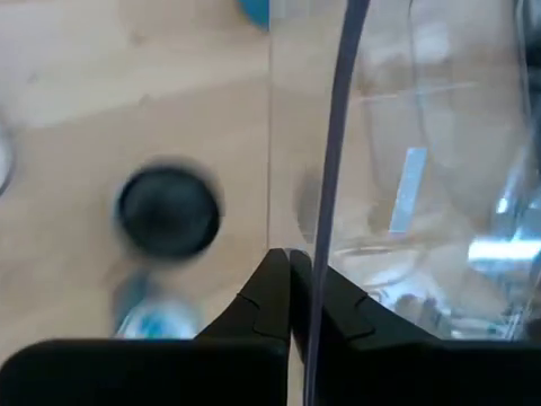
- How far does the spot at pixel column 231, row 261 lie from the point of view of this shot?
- about 366 mm
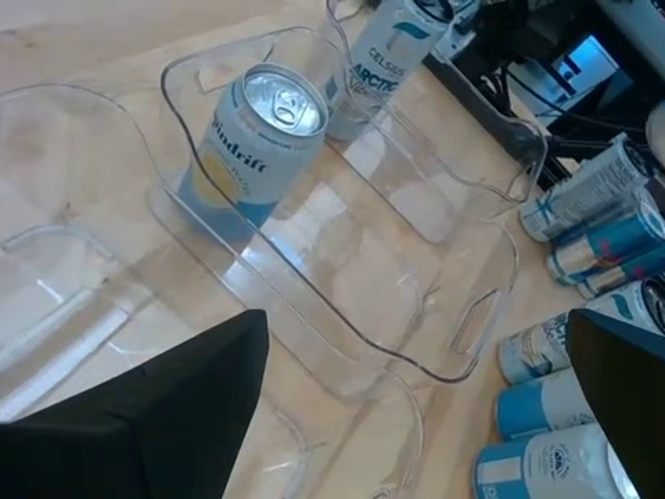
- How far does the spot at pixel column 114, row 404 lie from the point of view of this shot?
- about 64 mm
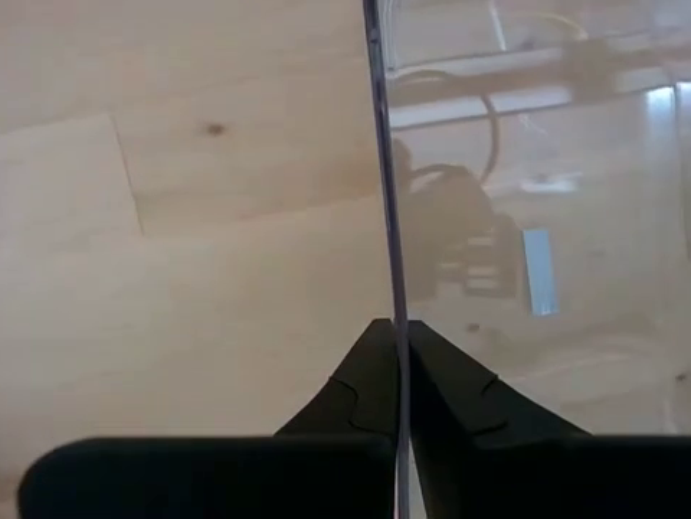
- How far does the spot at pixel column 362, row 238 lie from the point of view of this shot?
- about 157 mm
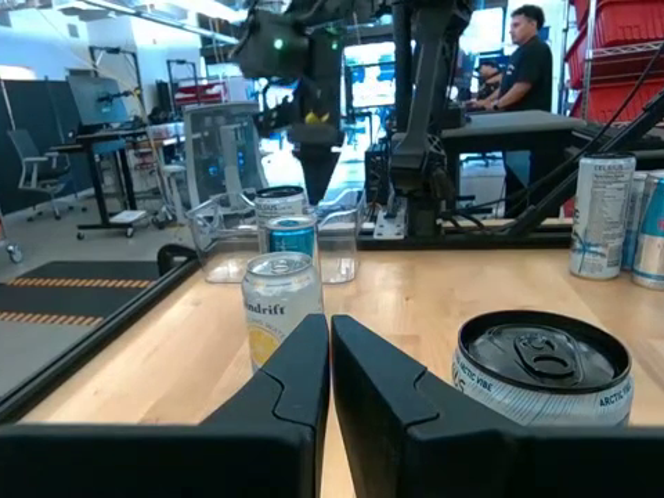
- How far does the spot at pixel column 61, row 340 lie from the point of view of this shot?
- about 1866 mm
